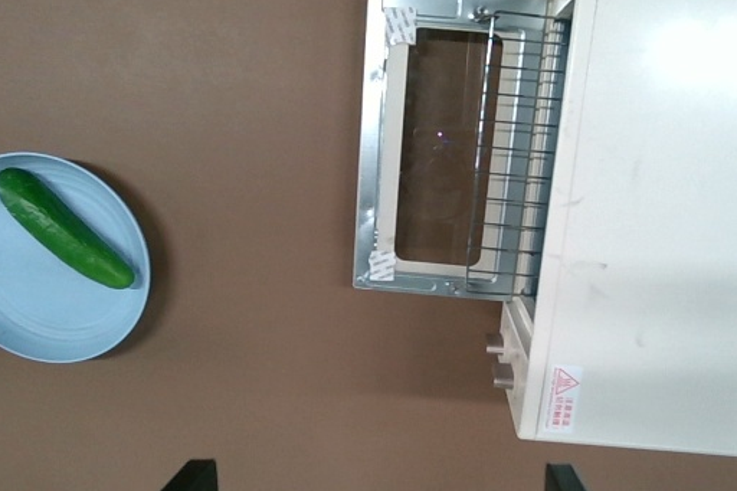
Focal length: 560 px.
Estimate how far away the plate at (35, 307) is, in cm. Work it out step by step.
True size: about 22.2 cm
Opposite edges: (54, 157), (54, 362)
Size in the image = 362 - 157 = 205 px
Depth = focal length * true size / size in the image = 560 * 22.2 / 205 = 60.6 cm
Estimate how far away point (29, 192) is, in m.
0.549
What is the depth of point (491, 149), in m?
0.573
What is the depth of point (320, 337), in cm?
62.3
